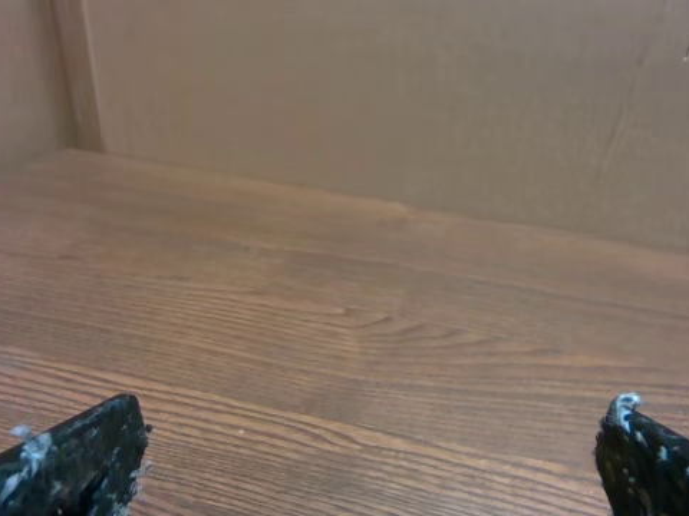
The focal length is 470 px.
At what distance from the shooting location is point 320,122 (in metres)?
0.608

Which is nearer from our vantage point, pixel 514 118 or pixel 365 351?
pixel 365 351

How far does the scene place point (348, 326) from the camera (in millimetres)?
394

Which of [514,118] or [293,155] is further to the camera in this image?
[293,155]

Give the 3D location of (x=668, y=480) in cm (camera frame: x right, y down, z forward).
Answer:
(5.2, 3.6, 7.0)

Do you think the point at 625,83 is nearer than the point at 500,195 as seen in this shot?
Yes

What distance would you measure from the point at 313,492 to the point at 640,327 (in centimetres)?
33.9

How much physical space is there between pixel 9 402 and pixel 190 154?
43.8cm

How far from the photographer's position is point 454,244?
0.535m

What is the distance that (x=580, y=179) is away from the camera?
0.560 meters

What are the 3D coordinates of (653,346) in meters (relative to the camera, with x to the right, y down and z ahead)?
(0.274, 0.078, 0.392)

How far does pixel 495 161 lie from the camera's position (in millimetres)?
575

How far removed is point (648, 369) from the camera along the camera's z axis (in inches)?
14.46

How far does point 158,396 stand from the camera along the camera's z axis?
31.8cm

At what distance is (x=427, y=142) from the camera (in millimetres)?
586

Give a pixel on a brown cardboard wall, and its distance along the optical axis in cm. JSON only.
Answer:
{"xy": [418, 99], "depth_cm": 56.5}

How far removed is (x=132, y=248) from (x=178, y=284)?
0.085 meters

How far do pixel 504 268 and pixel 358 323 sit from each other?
0.629ft
